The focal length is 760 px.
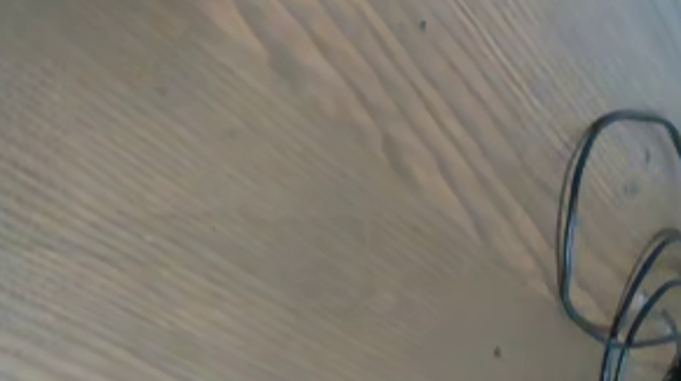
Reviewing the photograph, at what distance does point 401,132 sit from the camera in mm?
368

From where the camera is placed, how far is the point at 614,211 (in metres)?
0.54

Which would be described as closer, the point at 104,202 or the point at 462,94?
the point at 104,202

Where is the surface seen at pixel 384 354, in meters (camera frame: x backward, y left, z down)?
(-0.386, -0.020, 0.081)

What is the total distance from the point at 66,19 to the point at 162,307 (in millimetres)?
112

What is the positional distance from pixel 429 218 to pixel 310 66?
0.12 metres

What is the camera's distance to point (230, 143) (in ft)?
0.97

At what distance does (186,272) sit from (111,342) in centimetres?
3.9

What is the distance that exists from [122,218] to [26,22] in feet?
0.25

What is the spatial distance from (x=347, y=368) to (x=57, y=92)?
7.78 inches

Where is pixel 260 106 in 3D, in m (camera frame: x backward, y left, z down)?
(-0.304, 0.033, -0.034)

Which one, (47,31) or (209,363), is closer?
(47,31)

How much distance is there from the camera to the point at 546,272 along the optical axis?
48.7 centimetres

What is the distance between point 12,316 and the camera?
0.24 metres

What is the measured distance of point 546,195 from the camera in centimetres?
47.3

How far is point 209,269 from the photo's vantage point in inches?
11.69

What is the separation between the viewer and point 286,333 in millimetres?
333

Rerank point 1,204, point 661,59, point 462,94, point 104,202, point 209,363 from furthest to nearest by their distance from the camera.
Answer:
point 661,59 → point 462,94 → point 209,363 → point 104,202 → point 1,204

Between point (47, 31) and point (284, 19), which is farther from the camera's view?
point (284, 19)

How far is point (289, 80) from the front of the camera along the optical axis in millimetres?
312

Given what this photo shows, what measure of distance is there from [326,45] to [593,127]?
240mm

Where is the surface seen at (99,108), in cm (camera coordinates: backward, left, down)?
(-25.1, 8.3, -2.8)

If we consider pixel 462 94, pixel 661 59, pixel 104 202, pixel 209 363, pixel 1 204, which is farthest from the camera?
pixel 661 59
